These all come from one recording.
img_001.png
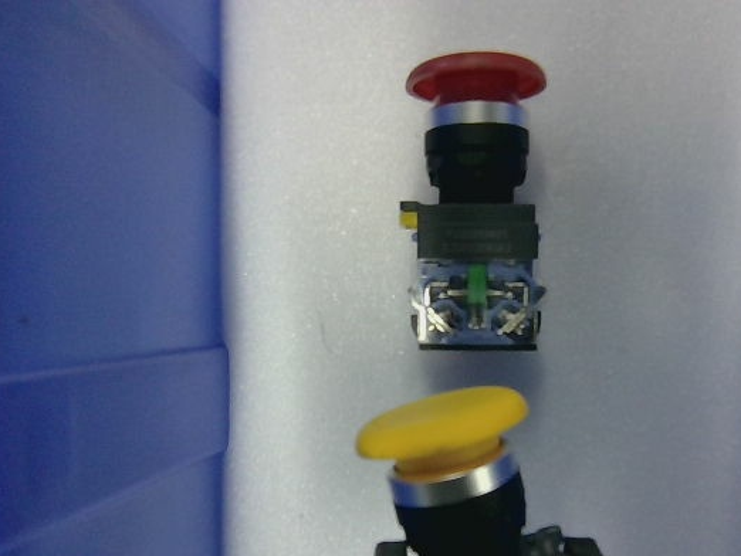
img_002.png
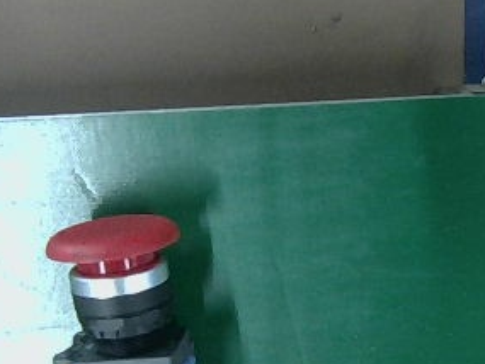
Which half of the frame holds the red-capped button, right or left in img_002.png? left
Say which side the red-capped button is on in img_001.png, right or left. right
